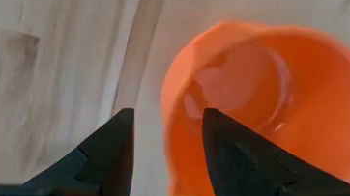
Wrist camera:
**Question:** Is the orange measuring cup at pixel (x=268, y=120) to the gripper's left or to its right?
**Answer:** Right.

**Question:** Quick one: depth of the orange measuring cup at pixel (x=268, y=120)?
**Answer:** 175 mm.

